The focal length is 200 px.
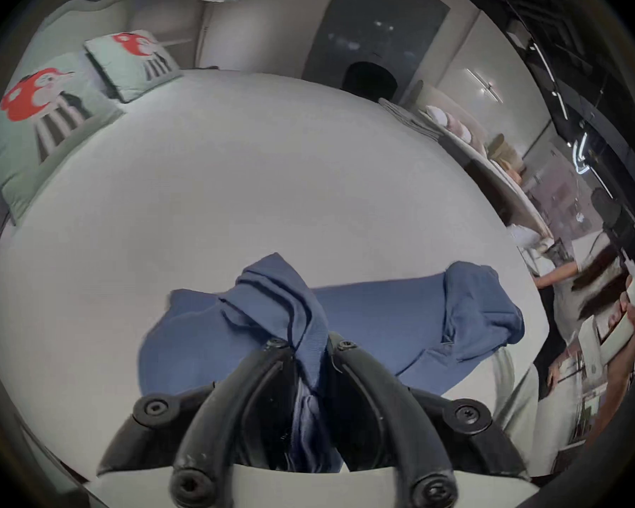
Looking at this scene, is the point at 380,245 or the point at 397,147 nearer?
the point at 380,245

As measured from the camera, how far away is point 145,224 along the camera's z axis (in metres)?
0.173

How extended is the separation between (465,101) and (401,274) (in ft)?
12.676

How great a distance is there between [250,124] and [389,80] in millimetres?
1808

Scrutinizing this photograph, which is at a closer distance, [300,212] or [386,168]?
[300,212]

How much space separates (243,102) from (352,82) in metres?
1.534

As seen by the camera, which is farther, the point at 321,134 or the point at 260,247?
the point at 321,134

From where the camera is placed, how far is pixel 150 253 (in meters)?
0.160

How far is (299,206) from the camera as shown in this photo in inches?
10.00

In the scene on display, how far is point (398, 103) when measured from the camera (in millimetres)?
2293

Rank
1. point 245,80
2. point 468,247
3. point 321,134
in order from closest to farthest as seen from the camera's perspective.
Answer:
point 468,247
point 321,134
point 245,80

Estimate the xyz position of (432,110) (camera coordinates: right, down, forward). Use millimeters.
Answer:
(1570, -1952, 1995)

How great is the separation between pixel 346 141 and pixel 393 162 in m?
0.126

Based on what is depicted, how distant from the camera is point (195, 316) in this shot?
0.461 ft

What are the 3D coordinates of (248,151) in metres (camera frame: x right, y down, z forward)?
(-0.115, -0.168, 0.292)

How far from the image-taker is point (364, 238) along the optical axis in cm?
25.9

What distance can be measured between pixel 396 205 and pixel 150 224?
36.7cm

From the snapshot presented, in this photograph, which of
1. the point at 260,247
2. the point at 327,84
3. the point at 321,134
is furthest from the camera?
the point at 327,84

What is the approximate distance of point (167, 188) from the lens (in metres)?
0.207

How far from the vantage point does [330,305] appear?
178mm

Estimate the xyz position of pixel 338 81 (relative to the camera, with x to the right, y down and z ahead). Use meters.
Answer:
(0.275, -2.229, 1.959)

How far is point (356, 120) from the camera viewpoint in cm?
57.0

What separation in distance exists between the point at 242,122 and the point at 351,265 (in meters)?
0.373
